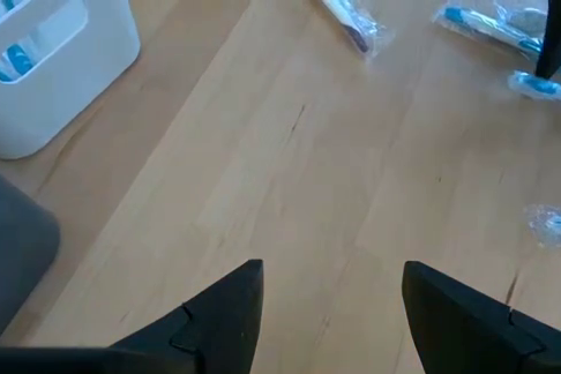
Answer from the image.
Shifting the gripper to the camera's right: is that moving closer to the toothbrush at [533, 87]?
yes
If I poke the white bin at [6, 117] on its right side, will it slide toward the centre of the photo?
no
